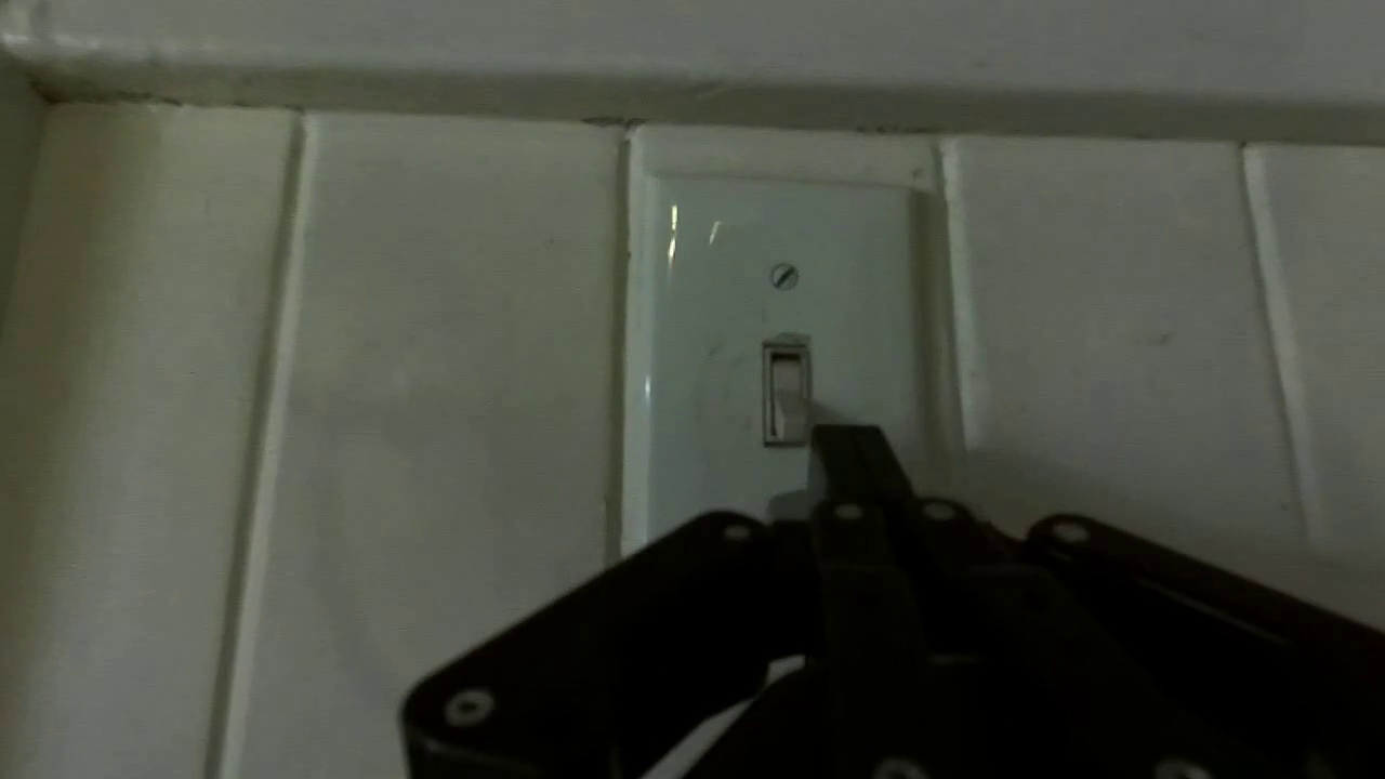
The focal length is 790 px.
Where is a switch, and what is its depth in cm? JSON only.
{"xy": [790, 405], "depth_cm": 19.0}
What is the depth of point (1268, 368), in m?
0.203
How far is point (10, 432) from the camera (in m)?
0.181
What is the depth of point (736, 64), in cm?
19.5
